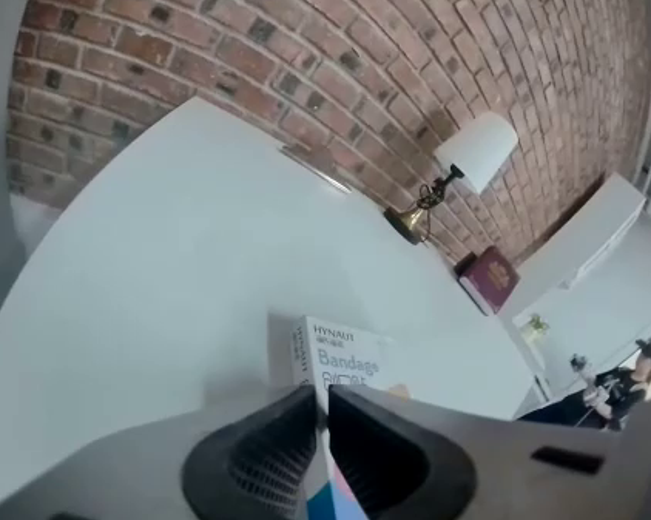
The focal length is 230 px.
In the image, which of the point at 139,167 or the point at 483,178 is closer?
the point at 139,167

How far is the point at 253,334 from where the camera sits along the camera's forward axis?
13.6cm

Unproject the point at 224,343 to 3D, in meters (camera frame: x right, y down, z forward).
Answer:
(-0.056, 0.047, 0.119)

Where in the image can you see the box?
(338,354)

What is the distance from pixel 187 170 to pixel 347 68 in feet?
1.356

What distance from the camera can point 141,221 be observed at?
0.130 metres

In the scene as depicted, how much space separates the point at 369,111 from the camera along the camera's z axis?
0.486 meters

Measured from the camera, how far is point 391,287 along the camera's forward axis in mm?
321

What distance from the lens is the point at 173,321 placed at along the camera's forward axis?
106 millimetres

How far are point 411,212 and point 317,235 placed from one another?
415 millimetres

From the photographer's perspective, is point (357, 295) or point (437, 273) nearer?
point (357, 295)

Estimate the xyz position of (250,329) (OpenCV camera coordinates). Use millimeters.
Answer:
(-47, 43, 137)

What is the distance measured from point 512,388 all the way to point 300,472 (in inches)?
22.56

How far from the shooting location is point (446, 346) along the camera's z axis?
0.311 m

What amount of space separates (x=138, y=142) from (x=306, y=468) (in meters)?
0.296

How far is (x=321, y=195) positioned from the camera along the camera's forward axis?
0.399 metres

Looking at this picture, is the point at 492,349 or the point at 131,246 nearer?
the point at 131,246

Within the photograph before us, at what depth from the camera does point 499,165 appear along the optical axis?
1.572 ft
